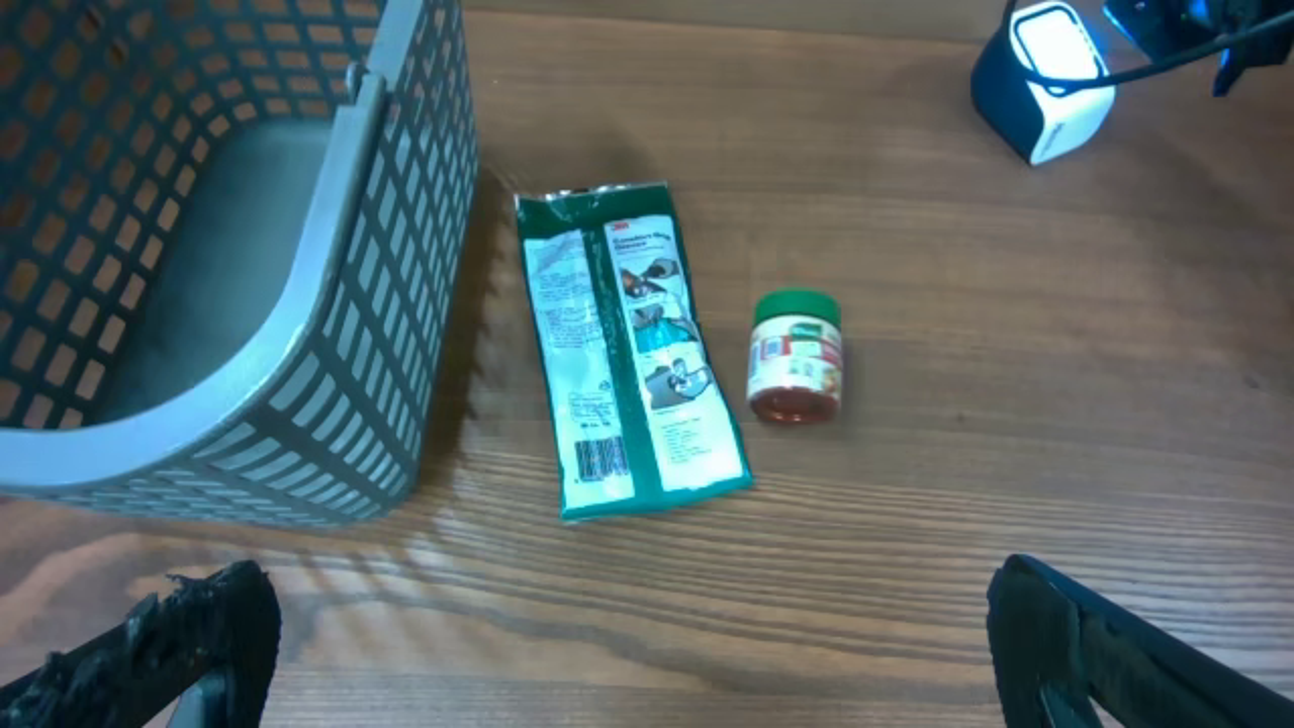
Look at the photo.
> Planning a pinch grasp on the teal packet seen at (x=643, y=425): how wide is it in cm? Digits only.
12.2
> For this image, determine the depth of the barcode seen at (x=599, y=453). Use cm. Digits only.
47.2
